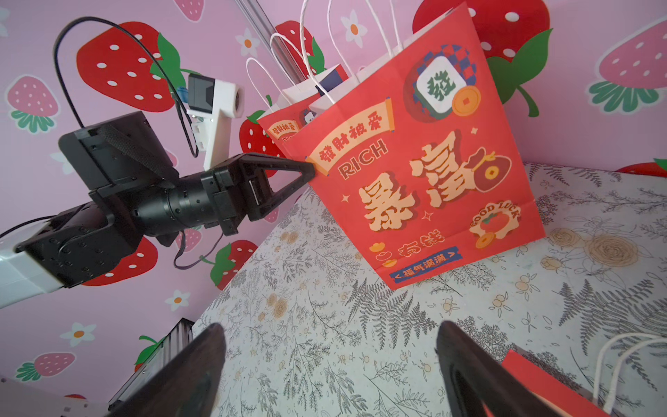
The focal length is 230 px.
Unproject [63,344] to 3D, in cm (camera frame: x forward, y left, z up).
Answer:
(57.6, 65.7, -32.4)

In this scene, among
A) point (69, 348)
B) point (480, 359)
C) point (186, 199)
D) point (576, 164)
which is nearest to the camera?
point (480, 359)

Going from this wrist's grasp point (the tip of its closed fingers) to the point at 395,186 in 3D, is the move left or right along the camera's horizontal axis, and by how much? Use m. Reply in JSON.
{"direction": "right", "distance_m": 0.078}

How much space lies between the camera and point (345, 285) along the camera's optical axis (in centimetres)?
45.6

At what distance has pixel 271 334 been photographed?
1.599 ft

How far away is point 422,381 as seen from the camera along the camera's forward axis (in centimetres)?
30.0

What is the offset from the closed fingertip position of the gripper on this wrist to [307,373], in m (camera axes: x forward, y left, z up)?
(0.297, 0.037, -0.215)

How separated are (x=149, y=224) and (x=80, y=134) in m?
0.092

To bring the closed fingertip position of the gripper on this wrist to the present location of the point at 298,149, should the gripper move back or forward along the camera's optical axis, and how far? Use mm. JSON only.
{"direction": "forward", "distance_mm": 170}

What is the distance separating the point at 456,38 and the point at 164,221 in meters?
0.324

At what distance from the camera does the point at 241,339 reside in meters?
0.527

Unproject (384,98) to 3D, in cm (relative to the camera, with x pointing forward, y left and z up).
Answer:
(22.9, -5.4, 9.7)

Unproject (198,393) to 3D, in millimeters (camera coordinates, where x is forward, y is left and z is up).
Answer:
(80, 45, -60)

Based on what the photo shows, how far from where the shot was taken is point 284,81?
0.700 meters

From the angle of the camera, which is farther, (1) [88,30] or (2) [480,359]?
(1) [88,30]

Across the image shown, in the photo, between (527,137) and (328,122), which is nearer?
(328,122)

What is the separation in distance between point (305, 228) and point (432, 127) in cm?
45.7

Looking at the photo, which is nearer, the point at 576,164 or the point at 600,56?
the point at 600,56

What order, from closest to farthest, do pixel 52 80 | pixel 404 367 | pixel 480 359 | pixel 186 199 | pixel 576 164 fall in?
1. pixel 480 359
2. pixel 186 199
3. pixel 404 367
4. pixel 576 164
5. pixel 52 80

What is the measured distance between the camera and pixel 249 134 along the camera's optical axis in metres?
0.685

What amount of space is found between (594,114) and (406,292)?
0.330 m

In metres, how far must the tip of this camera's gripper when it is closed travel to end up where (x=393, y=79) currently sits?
0.212

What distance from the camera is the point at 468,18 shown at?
19.3 cm

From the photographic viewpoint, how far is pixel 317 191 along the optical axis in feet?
0.952

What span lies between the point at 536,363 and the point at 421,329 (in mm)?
124

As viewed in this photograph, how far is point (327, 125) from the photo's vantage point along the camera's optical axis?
9.76 inches

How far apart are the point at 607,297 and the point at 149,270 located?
2.892 ft
